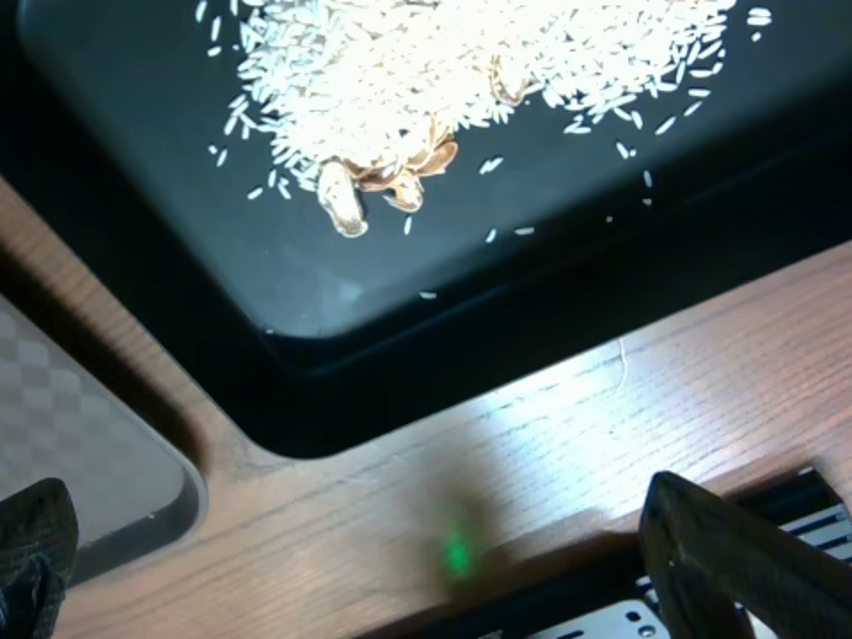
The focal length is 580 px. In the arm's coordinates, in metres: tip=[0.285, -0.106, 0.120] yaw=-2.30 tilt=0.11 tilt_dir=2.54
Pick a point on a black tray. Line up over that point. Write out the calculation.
Black tray: pixel (315, 338)
Spot straight below the gripper: (343, 230)
Gap right in the image ~ -0.011 m
Gap up in the image ~ -0.049 m
Image right, in the arm's axes = (cos(yaw), sin(yaw)) = (cos(-2.30), sin(-2.30)) = (-0.666, -0.746)
Image up, in the arm's axes = (-sin(yaw), cos(yaw)) = (0.746, -0.666)
Move = gap right * image right + gap up * image up = -0.011 * (-0.666, -0.746) + (-0.049) * (0.746, -0.666) = (-0.029, 0.041) m
New position = tip + move = (0.285, -0.106) + (-0.029, 0.041) = (0.256, -0.065) m
Length of the move = sqrt((-0.029)**2 + 0.041**2) = 0.050 m
Already lined up (within 0.02 m)? 0.050 >= 0.02, so no
